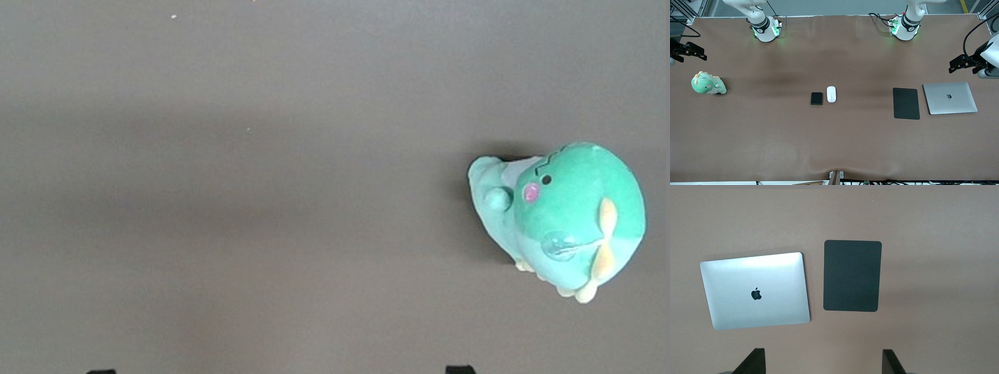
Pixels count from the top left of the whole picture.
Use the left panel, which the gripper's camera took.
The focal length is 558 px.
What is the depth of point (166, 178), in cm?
60.5
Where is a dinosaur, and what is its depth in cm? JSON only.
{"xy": [563, 218], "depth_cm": 43.9}
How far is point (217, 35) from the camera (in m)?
0.568
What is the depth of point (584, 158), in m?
0.442
